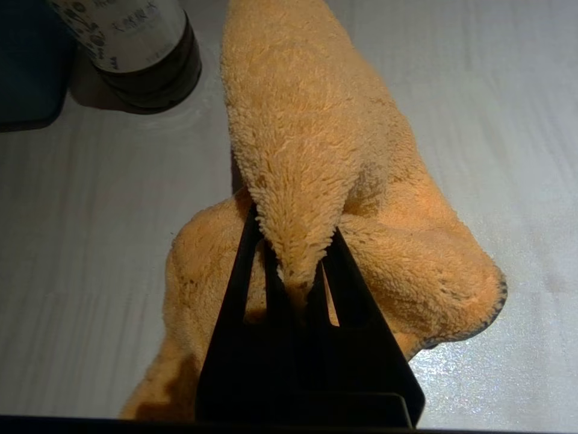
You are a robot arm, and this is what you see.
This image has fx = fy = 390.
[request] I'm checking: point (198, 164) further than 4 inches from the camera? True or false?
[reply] True
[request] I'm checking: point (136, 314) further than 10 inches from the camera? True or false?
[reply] False
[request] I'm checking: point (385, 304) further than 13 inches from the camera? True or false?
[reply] False
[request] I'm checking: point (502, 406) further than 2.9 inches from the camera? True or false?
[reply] True
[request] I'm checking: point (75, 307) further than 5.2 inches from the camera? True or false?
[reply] True
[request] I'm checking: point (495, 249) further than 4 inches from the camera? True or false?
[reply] True
